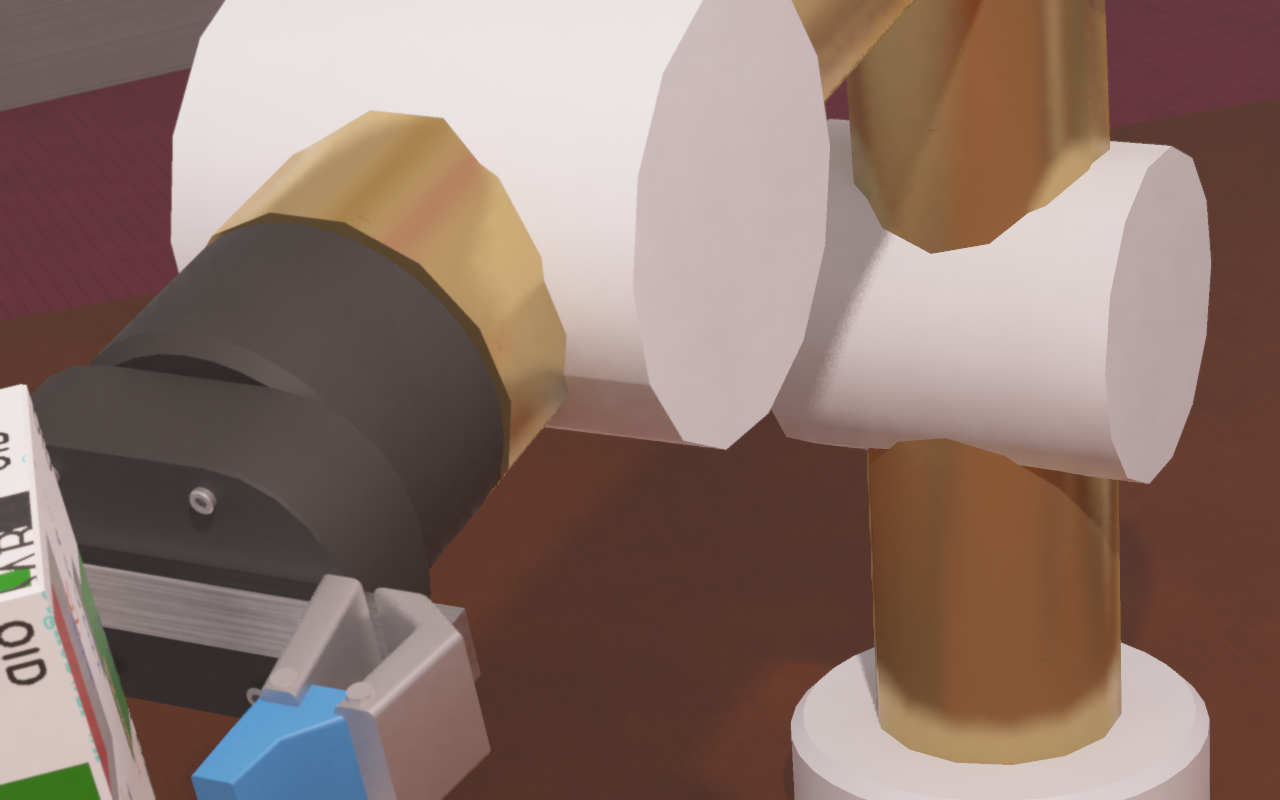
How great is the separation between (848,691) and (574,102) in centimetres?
44.7

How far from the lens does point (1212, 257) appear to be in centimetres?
156.1

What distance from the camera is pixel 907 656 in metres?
1.053

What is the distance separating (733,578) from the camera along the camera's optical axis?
50.14 inches

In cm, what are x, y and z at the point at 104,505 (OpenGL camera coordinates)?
(-9.7, -1.9, -64.0)

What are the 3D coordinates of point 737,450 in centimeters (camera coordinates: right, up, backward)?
(3.8, -2.0, -138.6)

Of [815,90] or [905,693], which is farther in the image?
[905,693]

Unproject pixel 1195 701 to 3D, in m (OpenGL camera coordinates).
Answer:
(0.170, -0.092, -1.084)

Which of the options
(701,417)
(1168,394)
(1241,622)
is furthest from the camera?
(1241,622)

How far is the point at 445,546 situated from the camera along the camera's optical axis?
67.7 centimetres

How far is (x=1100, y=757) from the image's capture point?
1053mm

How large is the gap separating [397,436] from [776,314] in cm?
12.5

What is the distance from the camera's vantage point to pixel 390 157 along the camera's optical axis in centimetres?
69.0

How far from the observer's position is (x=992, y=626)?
1.036 metres

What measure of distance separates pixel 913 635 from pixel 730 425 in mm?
330

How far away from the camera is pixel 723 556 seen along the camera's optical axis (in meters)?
1.292

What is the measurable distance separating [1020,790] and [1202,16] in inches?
135.24

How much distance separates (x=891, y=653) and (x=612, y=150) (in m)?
0.407

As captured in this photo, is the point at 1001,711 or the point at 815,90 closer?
the point at 815,90

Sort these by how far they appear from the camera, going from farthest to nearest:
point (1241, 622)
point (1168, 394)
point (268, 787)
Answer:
point (1241, 622) → point (1168, 394) → point (268, 787)

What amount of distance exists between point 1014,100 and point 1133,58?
3.297 metres

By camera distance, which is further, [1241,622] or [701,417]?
[1241,622]

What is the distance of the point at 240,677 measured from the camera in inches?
25.60
